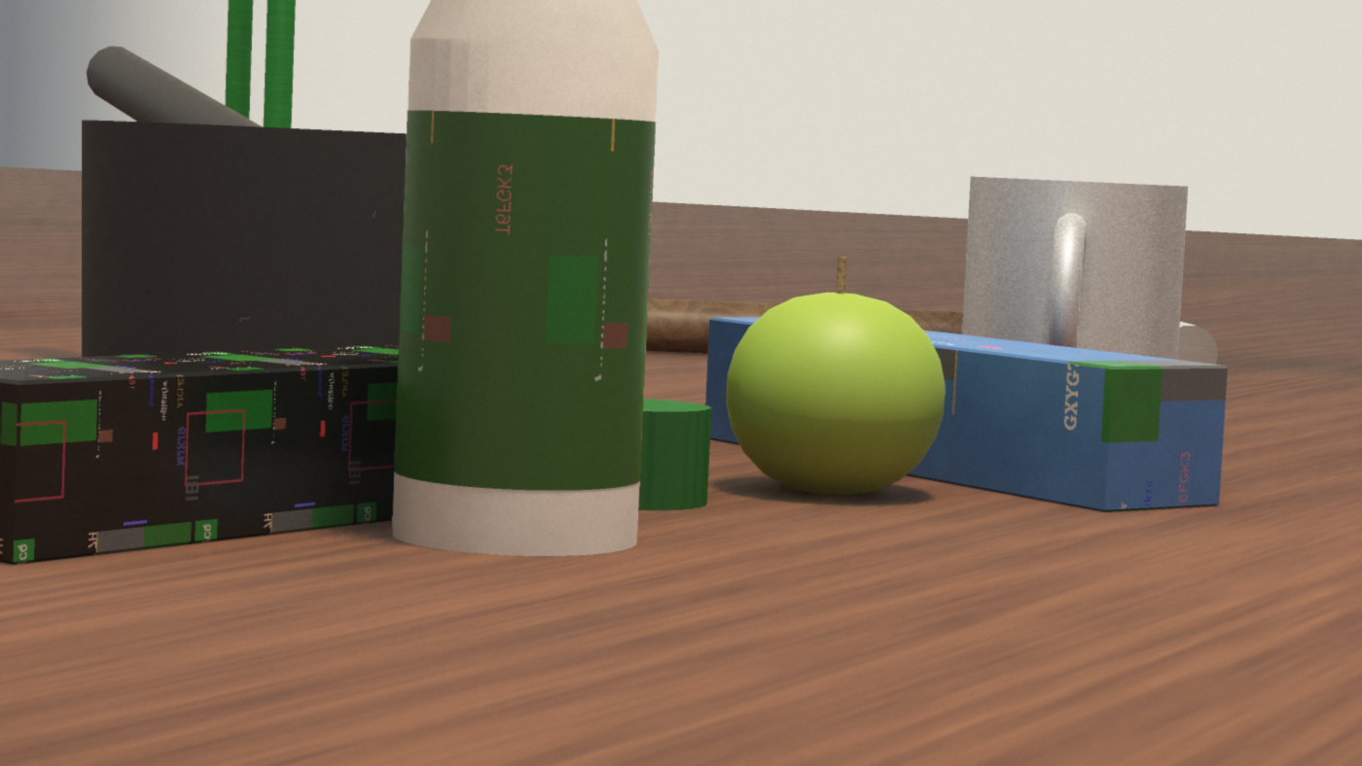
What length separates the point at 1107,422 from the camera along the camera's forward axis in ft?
2.41

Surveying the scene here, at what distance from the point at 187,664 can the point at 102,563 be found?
113 mm

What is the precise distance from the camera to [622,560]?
608mm

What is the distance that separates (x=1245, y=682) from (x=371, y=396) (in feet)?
0.79

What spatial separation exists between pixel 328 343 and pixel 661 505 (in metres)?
0.12

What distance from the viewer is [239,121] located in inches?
36.19

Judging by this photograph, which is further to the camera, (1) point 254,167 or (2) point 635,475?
(1) point 254,167

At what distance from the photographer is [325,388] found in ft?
2.07

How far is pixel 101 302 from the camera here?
792 mm

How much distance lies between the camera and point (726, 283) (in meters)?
2.06

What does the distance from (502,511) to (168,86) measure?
0.42 metres

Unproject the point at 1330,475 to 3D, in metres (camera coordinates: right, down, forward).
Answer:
(0.208, 0.030, 0.859)

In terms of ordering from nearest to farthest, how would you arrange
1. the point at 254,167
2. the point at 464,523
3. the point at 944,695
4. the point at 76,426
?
the point at 944,695
the point at 76,426
the point at 464,523
the point at 254,167

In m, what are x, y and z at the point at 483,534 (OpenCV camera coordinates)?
(-0.045, 0.034, 0.608)

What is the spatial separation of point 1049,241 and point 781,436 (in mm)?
205

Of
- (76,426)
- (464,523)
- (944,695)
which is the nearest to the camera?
(944,695)

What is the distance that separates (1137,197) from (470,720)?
1.688 feet

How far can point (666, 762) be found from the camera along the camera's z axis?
0.41 metres

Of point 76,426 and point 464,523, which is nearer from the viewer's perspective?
point 76,426

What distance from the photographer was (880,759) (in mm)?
414

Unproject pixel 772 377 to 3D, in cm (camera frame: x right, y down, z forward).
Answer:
(2.5, -0.1, 72.5)

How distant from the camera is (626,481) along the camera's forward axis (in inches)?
24.50
